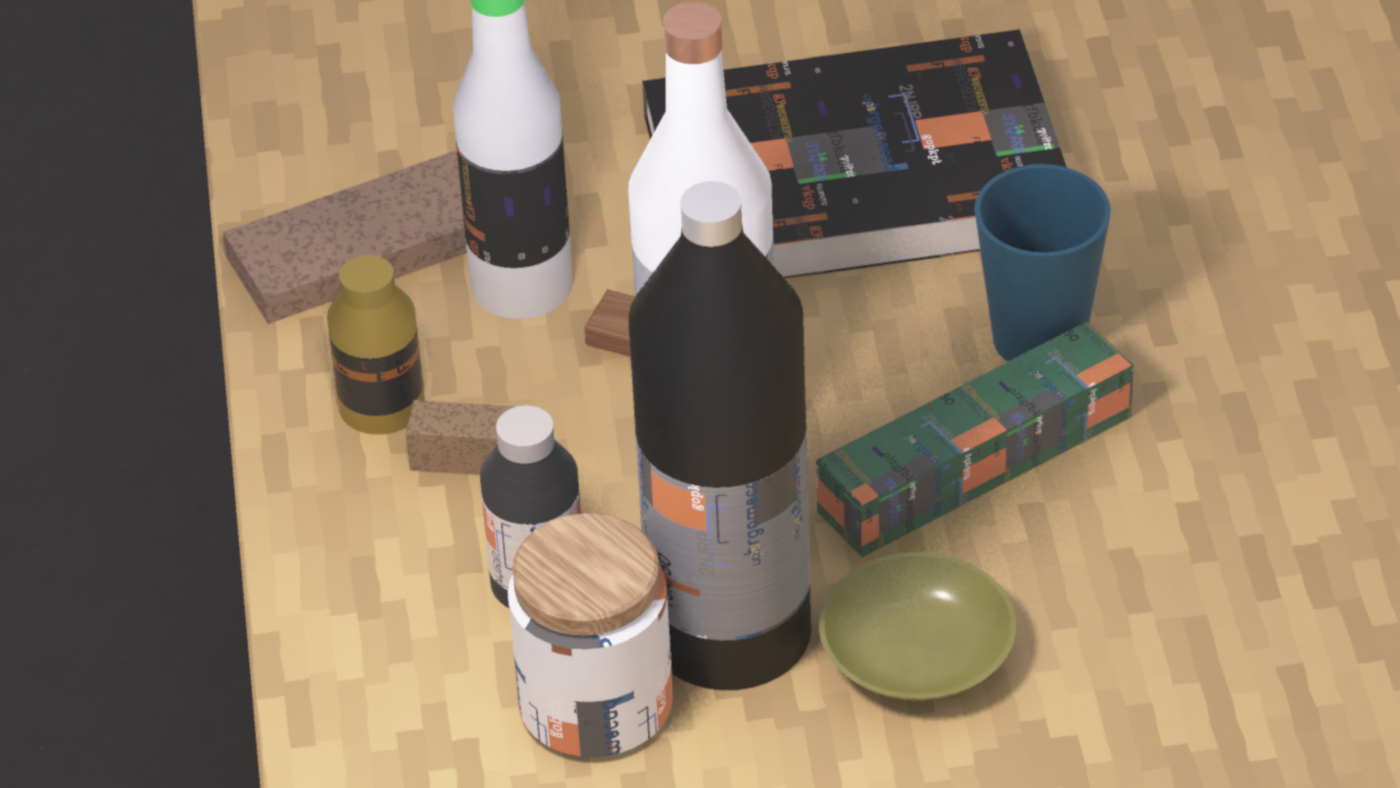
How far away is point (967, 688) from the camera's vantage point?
2.37 m

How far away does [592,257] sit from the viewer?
264.2 centimetres

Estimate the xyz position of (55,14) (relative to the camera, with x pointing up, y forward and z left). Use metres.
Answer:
(0.322, 3.842, 0.547)

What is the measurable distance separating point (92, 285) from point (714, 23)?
1374 mm

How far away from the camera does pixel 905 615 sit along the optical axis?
2429mm

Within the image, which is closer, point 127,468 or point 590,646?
point 590,646

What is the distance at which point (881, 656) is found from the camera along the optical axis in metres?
2.41

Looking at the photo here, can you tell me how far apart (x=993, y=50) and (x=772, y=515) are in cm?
50.1

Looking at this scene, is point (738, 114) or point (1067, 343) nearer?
point (1067, 343)

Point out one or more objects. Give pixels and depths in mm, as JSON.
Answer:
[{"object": "bottle", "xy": [374, 348], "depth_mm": 2497}, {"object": "box", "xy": [451, 435], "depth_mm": 2500}]

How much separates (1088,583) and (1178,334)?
0.20m

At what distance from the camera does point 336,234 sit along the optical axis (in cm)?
263.1

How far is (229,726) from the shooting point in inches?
128.61

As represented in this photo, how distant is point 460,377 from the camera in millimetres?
2575

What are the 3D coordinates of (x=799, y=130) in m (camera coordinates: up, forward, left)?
(0.156, 2.671, -0.059)

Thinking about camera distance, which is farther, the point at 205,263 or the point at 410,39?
the point at 205,263

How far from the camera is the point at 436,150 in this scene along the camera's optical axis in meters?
2.71

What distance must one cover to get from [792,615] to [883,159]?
0.37 metres
